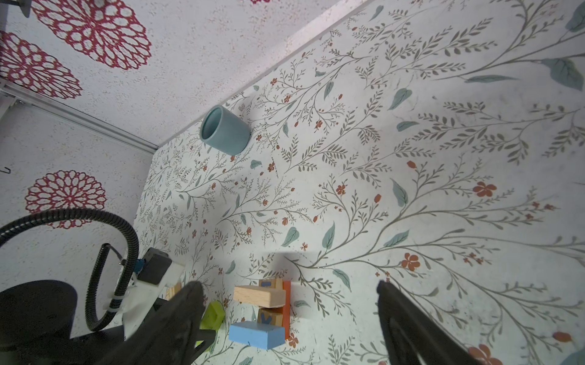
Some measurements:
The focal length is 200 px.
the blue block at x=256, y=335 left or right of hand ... left
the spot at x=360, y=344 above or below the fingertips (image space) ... below
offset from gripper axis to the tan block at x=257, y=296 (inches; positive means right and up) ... -1.4, -4.9
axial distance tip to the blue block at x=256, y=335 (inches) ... 2.3
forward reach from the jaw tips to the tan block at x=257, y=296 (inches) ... 3.3
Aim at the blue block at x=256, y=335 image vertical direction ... down
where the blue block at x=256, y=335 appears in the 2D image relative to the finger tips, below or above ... below
